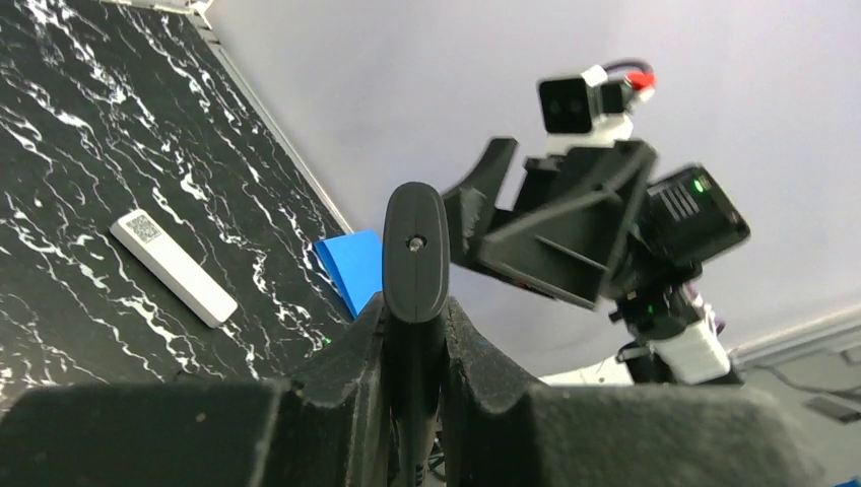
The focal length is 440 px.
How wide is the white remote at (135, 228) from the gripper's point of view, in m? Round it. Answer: 0.04 m
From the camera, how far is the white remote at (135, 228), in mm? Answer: 453 mm
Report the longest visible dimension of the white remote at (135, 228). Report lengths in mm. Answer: 150 mm
